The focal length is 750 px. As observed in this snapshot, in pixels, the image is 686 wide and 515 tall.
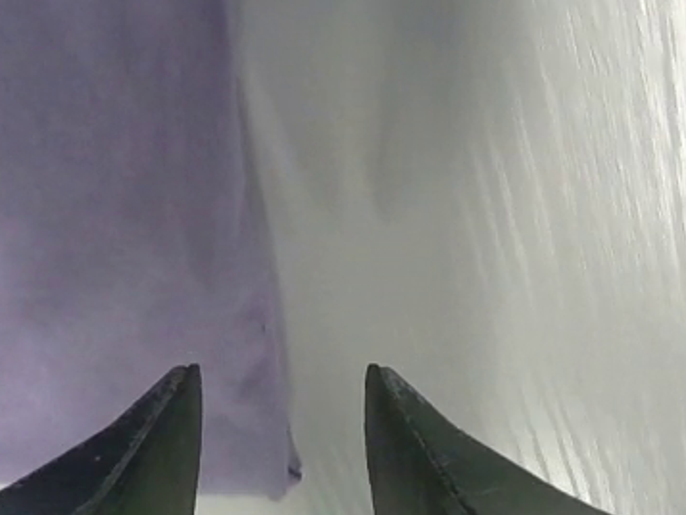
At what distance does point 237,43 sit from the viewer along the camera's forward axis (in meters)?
0.164

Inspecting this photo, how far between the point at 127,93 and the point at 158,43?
15 mm

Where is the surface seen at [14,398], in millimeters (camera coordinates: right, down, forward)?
(-103, 44, 223)

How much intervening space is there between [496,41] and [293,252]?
2.62 inches

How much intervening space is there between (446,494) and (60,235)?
14.6 cm

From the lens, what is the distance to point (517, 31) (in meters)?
0.152

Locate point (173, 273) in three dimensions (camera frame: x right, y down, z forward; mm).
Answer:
(-45, 4, 191)

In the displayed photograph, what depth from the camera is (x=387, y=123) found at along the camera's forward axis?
0.540 feet

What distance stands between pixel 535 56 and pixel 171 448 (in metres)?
0.104

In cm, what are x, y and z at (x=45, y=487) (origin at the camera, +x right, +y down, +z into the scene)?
(-3.5, 2.7, 8.2)

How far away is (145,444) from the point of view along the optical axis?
96mm

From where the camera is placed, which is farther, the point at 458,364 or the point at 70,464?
the point at 458,364

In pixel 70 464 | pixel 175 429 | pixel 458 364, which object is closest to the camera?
pixel 70 464

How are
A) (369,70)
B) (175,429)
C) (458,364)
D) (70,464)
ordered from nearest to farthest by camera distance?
(70,464)
(175,429)
(369,70)
(458,364)

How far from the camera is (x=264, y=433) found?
207 mm

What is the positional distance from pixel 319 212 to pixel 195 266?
0.122 ft

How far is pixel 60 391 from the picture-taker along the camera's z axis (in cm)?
21.8

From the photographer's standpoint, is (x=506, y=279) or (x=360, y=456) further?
(x=360, y=456)

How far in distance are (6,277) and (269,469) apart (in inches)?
3.66

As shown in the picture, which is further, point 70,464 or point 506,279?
point 506,279

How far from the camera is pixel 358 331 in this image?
0.617ft

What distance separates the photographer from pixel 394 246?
0.176 metres

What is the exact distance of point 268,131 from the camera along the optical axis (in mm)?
171
